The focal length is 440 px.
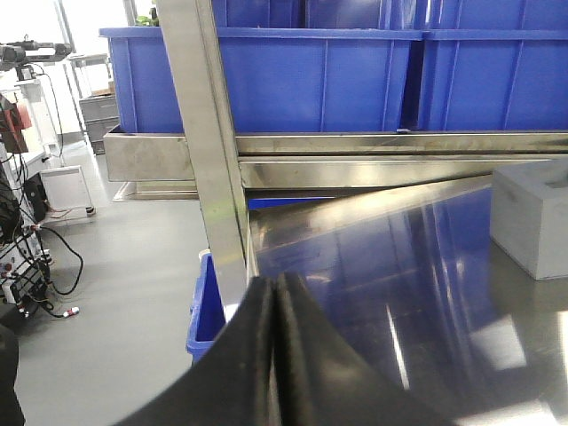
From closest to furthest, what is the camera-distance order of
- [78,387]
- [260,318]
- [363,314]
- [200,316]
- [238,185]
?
[260,318], [363,314], [238,185], [200,316], [78,387]

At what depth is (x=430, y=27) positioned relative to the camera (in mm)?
703

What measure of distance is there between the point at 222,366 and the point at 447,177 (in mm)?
636

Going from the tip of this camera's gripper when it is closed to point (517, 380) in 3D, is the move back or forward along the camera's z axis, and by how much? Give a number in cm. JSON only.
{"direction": "forward", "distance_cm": 17.8}

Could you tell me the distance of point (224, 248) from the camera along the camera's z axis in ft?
2.144

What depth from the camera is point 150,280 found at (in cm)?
203.1

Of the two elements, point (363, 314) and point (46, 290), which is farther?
point (46, 290)

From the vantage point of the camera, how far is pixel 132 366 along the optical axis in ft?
5.032

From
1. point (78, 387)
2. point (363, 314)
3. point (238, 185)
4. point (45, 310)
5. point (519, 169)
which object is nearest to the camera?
point (363, 314)

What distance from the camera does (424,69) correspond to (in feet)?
2.337

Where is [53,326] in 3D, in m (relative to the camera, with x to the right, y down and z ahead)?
(-0.901, 0.539, 1.805)

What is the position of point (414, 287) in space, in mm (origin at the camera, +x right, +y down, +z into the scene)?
(131, 87, 412)

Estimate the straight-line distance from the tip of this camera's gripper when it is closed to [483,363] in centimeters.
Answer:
26.2

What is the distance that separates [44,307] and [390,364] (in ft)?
6.328

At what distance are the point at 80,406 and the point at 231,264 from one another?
1067 millimetres

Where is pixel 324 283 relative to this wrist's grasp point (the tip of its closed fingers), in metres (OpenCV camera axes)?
(0.049, 0.059, 0.314)

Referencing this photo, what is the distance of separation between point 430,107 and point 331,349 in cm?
70.0

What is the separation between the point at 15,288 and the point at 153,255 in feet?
2.183

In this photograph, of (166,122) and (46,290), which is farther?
(46,290)

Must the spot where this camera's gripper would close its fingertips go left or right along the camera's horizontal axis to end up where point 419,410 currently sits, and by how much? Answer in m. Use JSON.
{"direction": "right", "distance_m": 0.020}

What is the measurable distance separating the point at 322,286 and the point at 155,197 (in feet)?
1.150

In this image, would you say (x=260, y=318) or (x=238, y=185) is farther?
(x=238, y=185)

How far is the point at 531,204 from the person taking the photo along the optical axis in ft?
1.286

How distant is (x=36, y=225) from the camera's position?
1.970 metres

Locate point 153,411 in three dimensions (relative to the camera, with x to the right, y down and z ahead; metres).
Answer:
(-0.017, 0.030, 0.062)

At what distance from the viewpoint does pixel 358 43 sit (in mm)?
660

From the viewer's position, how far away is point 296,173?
635mm
